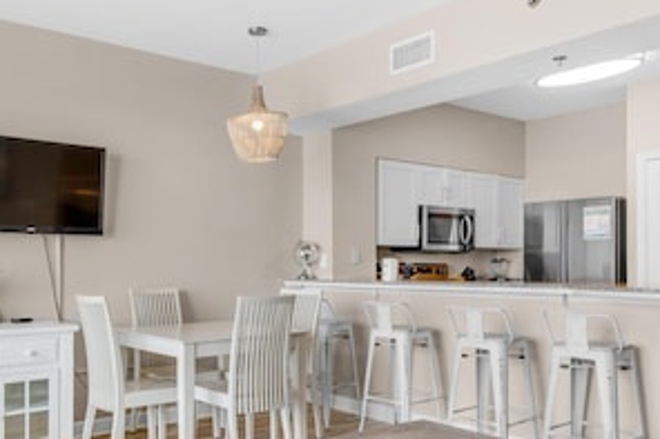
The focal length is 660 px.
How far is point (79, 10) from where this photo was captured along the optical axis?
3.87m

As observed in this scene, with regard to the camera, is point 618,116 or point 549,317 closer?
point 549,317

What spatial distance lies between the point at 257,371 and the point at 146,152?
1899 millimetres

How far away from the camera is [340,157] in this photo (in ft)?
17.9

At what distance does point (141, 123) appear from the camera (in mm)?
4606

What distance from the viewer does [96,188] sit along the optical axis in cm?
427

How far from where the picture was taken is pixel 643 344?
12.0 feet

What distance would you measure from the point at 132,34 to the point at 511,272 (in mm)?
4959

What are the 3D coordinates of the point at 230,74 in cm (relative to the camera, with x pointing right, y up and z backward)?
(-81, 114, -519)

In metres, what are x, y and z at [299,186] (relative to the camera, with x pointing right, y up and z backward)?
(-0.28, 0.28, -5.57)

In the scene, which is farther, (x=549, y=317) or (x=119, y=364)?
(x=549, y=317)

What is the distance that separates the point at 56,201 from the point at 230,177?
55.9 inches

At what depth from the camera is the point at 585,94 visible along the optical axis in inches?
255

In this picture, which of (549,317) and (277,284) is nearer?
(549,317)

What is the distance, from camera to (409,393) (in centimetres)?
438

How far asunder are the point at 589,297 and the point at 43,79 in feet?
11.6

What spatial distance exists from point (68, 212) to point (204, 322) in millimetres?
1291

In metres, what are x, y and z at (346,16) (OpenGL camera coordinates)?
(0.08, 1.26, -4.21)

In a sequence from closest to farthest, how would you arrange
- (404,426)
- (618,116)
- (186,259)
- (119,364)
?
1. (404,426)
2. (119,364)
3. (186,259)
4. (618,116)

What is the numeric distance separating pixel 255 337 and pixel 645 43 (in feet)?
8.12

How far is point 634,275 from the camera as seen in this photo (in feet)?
20.3

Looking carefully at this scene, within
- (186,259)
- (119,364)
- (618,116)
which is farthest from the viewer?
(618,116)

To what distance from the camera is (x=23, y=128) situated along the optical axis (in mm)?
4027
